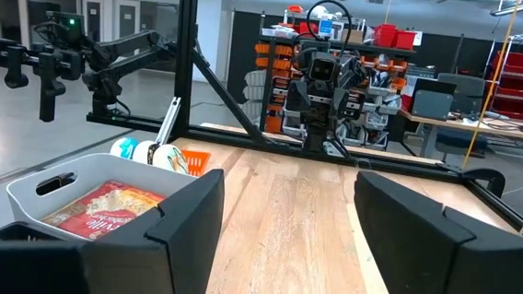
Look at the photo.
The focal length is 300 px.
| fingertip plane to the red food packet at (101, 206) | 21 cm |
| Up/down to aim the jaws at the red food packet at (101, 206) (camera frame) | down |
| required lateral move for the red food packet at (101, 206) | left |
